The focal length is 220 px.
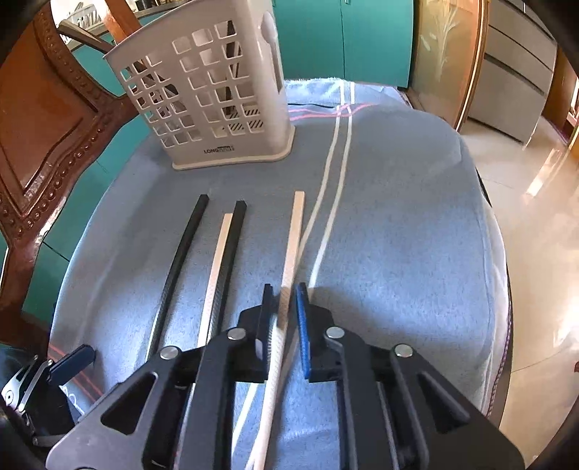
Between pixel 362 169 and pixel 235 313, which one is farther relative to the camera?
pixel 362 169

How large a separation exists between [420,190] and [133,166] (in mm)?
288

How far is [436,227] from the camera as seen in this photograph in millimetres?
127

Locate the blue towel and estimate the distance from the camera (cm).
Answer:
[398,224], 13.6 cm

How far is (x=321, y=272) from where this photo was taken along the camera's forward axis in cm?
13.3

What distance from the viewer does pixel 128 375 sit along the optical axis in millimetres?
107

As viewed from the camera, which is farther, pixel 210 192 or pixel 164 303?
pixel 210 192

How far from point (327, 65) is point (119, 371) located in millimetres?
1587

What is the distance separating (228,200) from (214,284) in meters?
0.073

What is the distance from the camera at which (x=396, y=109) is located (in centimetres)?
17.7

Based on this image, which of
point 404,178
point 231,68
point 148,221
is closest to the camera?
point 231,68

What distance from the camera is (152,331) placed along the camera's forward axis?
0.408 ft

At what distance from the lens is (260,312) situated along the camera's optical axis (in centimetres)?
9.7

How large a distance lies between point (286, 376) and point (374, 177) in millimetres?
149

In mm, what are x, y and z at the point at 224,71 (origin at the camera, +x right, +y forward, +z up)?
(-45, 123, 117)

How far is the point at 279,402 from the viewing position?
3.73 inches

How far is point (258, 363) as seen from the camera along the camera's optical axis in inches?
2.69

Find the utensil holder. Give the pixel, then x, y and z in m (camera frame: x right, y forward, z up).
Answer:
(214, 94), at (-0.056, 0.141, 0.108)

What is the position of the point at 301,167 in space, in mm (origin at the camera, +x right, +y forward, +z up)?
(12, 184, 57)

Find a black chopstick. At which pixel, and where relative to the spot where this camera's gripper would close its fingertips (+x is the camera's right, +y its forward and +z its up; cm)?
(232, 253), offset (-3.8, 1.8, 2.4)
